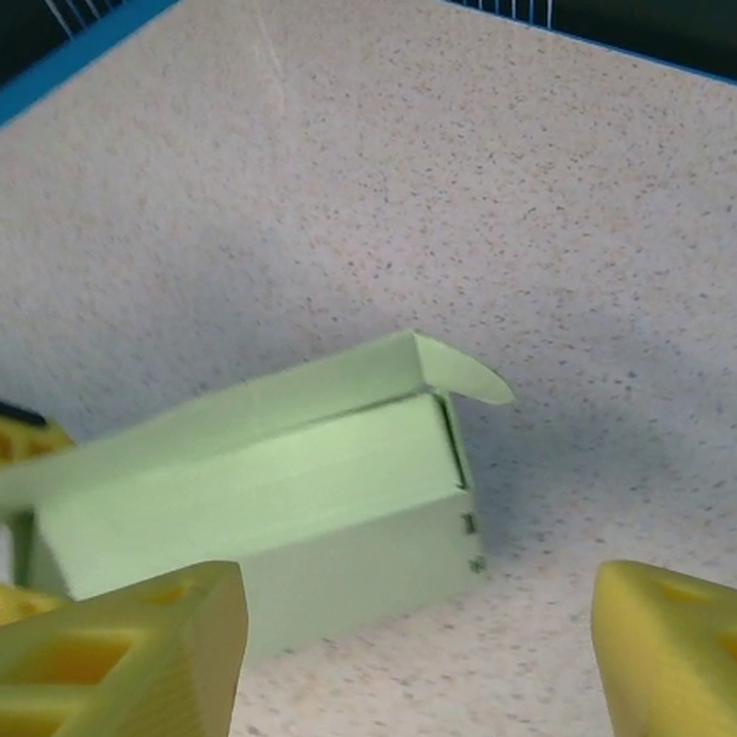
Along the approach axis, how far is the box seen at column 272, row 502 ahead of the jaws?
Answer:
Around 3.9 in forward.
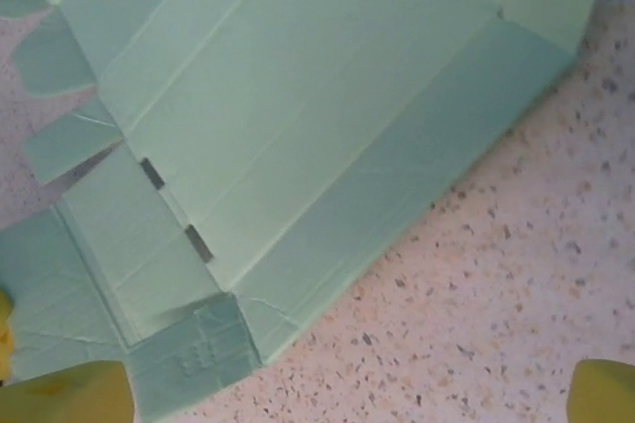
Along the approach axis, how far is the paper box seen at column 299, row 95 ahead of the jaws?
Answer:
Around 6.0 in forward.
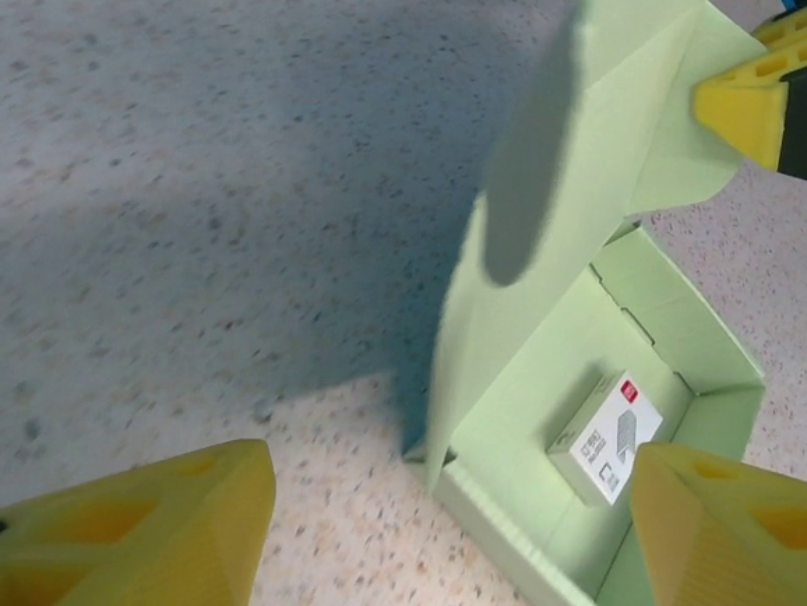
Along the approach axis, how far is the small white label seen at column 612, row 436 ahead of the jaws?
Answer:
Around 4.4 in forward.
